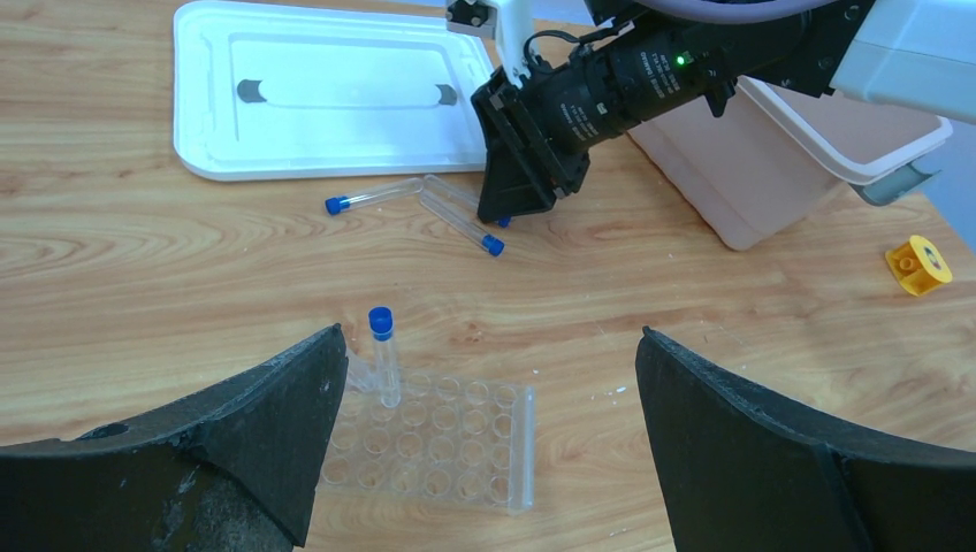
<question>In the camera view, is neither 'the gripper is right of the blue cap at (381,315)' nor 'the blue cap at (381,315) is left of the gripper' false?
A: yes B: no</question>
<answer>A: yes</answer>
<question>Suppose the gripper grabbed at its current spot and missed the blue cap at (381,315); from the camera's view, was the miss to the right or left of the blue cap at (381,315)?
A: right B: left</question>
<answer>A: right</answer>
